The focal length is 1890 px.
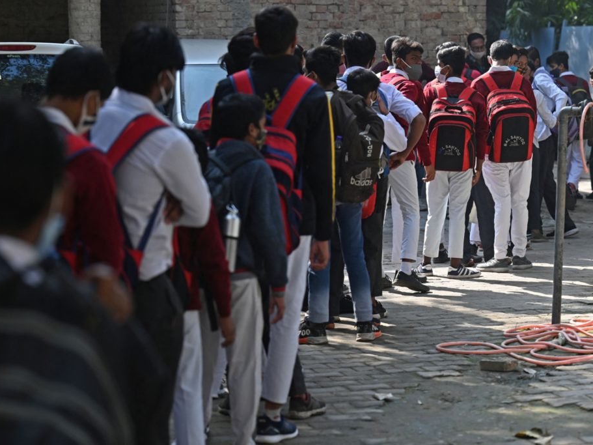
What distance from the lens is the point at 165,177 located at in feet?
21.0

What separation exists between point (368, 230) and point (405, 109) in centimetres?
152

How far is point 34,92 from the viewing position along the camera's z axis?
16.0 m

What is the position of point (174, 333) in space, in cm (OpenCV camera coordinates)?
(-42, 38, 644)

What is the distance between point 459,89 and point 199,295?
913 centimetres

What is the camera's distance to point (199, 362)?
7.39 meters

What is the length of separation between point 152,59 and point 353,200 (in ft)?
18.1

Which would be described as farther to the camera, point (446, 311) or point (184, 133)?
point (446, 311)

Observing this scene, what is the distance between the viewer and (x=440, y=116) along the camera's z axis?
640 inches

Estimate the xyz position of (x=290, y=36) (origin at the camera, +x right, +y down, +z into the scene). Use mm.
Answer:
(-28, -874, 8915)

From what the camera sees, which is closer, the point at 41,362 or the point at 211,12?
the point at 41,362

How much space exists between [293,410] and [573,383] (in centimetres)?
186

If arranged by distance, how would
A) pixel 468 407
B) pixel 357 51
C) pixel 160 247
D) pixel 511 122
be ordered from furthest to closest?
pixel 511 122 > pixel 357 51 > pixel 468 407 > pixel 160 247

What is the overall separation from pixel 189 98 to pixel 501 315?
6.78 metres

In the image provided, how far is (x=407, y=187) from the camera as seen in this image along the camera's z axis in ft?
51.9

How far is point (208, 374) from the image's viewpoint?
27.2 feet

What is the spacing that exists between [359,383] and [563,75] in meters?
17.2

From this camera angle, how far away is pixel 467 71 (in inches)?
884

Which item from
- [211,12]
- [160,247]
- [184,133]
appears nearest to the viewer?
[160,247]

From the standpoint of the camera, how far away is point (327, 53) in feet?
38.0

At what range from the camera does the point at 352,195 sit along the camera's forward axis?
11967 millimetres

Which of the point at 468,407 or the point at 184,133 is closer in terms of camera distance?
the point at 184,133

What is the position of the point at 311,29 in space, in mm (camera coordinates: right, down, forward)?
(248, -3187, 31312)
